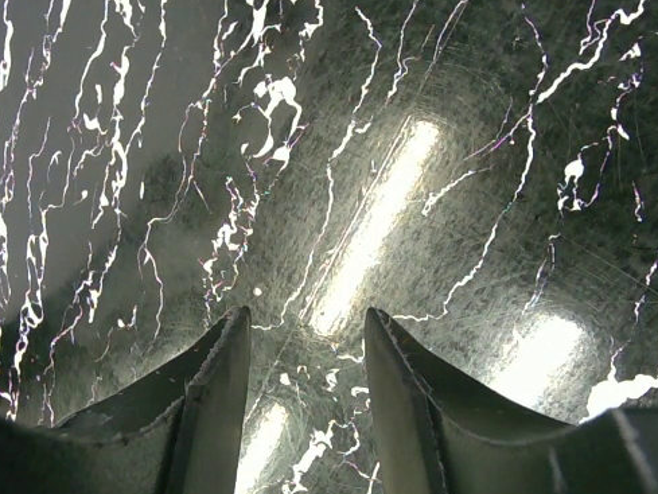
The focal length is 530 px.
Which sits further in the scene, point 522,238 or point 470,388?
point 522,238

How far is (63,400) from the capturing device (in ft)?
1.328

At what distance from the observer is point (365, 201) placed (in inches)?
9.45

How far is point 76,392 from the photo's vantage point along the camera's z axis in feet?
1.294

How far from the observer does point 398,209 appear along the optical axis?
0.232 metres

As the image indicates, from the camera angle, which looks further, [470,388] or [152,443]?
[470,388]

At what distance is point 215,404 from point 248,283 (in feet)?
0.626

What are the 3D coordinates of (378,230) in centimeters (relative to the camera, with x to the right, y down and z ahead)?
(2.2, -0.7, 23.9)

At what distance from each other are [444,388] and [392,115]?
160 mm

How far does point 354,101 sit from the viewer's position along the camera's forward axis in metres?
0.235

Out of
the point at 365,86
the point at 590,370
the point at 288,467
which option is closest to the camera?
the point at 590,370

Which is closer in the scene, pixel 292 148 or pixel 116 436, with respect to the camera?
pixel 116 436

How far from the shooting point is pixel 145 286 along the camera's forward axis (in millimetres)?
330

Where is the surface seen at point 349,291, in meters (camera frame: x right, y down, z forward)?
(0.009, 0.021, 0.252)

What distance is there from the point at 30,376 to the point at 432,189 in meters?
0.381

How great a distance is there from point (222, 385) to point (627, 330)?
15.7cm

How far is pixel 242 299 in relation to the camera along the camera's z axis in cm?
28.9

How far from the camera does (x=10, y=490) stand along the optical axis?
37 millimetres

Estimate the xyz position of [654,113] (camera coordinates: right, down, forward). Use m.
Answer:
(0.109, -0.045, 0.178)

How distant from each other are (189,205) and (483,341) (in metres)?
0.176

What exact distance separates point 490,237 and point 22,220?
0.353m

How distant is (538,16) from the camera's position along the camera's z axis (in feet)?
0.630

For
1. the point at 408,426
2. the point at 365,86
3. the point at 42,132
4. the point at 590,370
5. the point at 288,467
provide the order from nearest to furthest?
the point at 408,426
the point at 590,370
the point at 365,86
the point at 288,467
the point at 42,132
